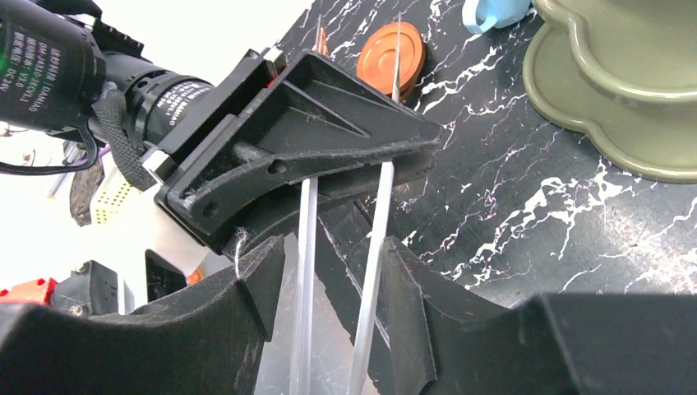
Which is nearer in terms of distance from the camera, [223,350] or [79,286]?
[223,350]

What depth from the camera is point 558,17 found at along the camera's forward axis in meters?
0.295

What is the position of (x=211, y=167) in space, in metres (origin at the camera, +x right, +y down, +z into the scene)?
(-0.058, -0.014, 0.149)

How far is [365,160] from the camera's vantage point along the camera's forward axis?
0.545ft

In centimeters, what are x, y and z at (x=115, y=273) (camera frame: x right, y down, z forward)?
(-9.8, 3.0, 14.7)

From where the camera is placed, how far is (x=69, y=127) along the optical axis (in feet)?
0.606

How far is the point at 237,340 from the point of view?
0.087 metres

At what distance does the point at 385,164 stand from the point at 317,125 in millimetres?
40

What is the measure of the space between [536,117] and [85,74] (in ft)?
1.436

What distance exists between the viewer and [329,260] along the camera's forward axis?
55.5 cm

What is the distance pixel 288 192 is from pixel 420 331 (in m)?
0.130

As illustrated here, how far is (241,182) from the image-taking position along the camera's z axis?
0.491 ft

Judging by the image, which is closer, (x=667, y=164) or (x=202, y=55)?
(x=667, y=164)

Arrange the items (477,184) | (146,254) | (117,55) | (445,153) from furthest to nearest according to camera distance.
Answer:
(445,153) → (477,184) → (117,55) → (146,254)

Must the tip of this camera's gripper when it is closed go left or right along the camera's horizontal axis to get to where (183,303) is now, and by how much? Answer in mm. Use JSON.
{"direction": "left", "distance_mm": 28}

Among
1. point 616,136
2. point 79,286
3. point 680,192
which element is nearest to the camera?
point 79,286

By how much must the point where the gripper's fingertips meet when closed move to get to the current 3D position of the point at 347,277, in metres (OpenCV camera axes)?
(0.005, 0.096, 0.382)

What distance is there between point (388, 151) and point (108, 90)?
149 millimetres

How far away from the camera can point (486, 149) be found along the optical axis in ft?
1.486

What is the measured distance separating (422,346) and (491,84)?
467 mm

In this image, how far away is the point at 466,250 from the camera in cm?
44.3

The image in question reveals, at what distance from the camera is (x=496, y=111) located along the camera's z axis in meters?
0.455

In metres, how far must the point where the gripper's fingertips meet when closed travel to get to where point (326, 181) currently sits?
0.049

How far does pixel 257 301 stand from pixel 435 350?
6.1cm

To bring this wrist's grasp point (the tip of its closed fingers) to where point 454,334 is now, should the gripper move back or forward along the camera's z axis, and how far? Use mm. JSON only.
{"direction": "back", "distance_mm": 99}

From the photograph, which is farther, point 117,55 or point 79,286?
point 117,55

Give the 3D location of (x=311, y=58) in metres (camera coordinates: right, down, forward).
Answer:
(-0.019, -0.072, 0.179)
